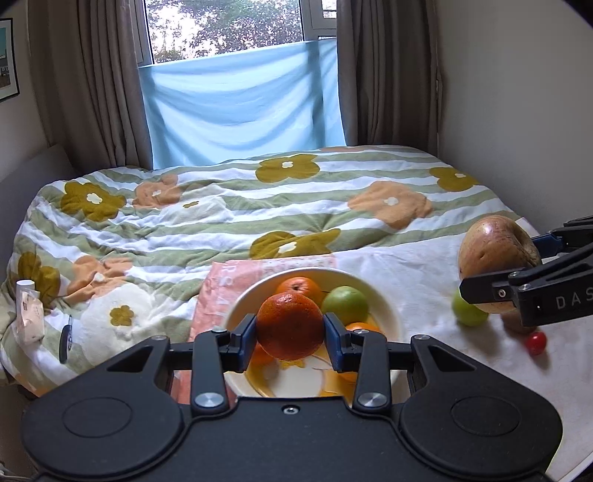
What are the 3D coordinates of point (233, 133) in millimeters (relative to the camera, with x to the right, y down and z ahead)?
(-323, -701, 1425)

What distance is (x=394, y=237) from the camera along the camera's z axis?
0.750 m

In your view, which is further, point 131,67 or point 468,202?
point 131,67

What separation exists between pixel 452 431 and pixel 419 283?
1.128ft

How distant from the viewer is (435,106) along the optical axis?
3.912ft

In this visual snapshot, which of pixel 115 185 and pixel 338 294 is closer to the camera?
pixel 338 294

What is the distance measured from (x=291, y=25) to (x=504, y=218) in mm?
1576

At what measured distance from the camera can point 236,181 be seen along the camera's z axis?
1.050 m

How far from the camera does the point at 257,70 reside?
1229mm

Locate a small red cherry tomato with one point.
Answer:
(536, 342)

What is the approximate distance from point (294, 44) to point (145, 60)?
826 mm

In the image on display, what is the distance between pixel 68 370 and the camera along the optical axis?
47.6 centimetres

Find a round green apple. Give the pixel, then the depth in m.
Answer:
(344, 304), 0.286 m

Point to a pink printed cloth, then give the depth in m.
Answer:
[230,281], 0.385 m

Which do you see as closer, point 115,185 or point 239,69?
point 115,185

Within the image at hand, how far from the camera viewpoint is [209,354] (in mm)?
90

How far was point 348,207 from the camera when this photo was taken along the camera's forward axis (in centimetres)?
88.0

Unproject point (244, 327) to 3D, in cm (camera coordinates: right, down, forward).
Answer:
(-2.2, 3.2, 12.5)

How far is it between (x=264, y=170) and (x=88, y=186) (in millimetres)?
804

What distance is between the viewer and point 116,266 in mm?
755
